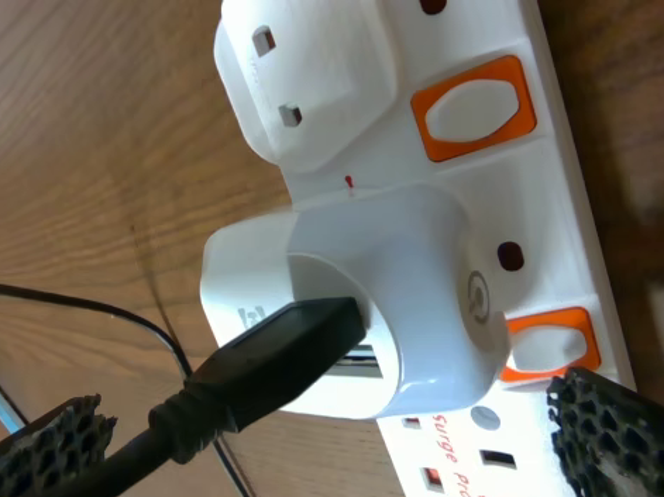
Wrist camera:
1. Is the white adapter @ (394, 93) sitting left or right of the fingertips?
right
2. Distance from the jaw tips to the white adapter @ (394, 93) along the approach axis? A rough figure will do.
1 inch
